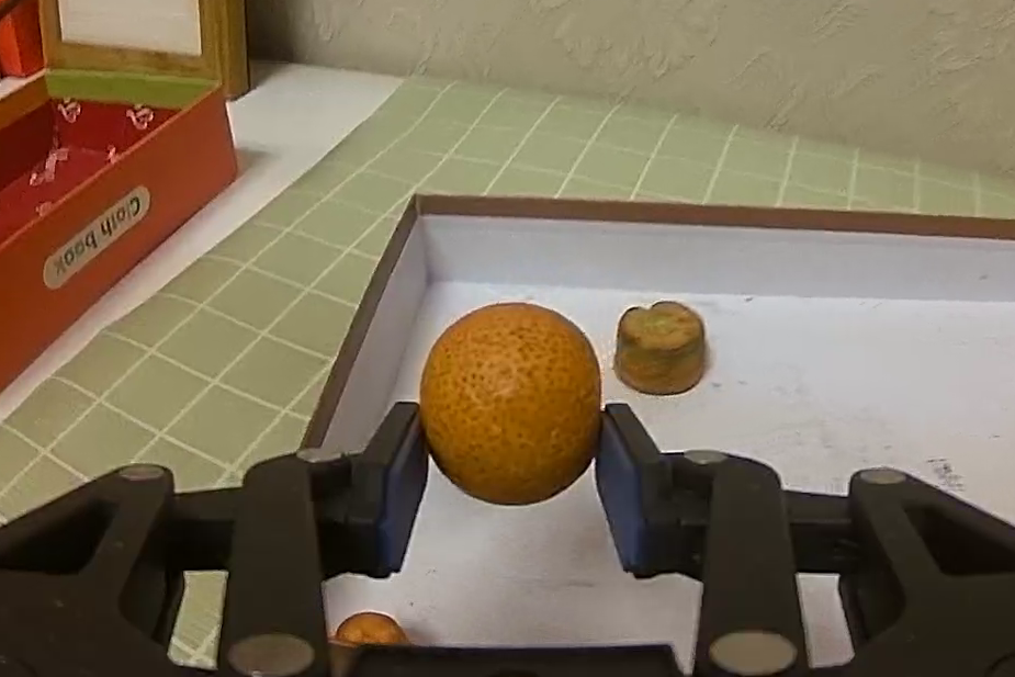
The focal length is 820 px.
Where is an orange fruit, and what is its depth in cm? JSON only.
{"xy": [512, 376], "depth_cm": 13.7}
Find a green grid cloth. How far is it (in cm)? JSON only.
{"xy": [207, 382], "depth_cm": 31.5}
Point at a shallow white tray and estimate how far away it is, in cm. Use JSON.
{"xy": [1001, 362], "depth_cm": 30.4}
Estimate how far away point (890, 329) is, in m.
0.327
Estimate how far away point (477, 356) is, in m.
0.140
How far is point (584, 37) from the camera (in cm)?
54.0
